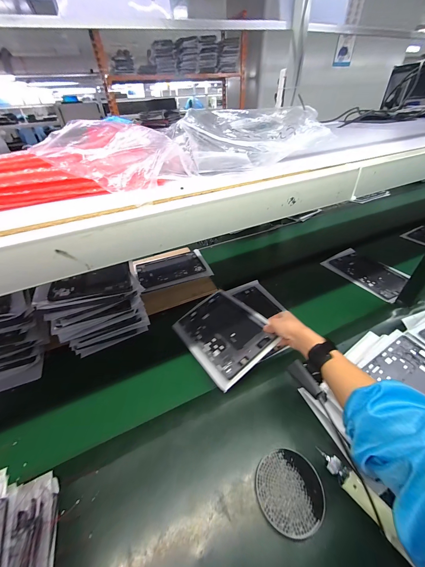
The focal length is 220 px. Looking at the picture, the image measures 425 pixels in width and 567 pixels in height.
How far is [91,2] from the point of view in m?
0.595

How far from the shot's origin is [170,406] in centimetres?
52.7

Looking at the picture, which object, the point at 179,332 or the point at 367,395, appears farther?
the point at 179,332

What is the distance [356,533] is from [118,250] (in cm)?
54.1

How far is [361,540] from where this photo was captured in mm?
347

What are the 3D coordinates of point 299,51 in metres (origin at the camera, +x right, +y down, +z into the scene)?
(0.305, -0.812, 0.744)

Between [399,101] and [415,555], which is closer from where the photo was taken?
[415,555]

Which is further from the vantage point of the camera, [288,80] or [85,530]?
[288,80]

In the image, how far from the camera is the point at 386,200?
1286mm

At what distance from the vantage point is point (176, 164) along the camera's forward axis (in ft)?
1.030

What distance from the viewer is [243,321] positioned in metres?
0.604

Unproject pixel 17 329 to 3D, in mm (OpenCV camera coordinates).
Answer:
(-475, 111, 540)

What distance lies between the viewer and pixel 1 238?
8.47 inches

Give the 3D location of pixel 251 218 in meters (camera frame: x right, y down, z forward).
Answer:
(0.054, -0.091, 0.300)

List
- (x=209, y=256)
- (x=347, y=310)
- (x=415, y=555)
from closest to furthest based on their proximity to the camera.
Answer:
(x=415, y=555) < (x=347, y=310) < (x=209, y=256)

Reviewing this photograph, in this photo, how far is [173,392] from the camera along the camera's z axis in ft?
1.797

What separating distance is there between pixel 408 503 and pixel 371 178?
41.8 centimetres

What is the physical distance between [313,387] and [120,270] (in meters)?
0.526

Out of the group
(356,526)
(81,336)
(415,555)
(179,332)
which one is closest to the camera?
(415,555)

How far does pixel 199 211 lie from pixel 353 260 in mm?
883

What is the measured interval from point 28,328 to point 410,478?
752 millimetres

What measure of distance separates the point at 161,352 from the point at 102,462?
328mm

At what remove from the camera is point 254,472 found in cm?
43.1
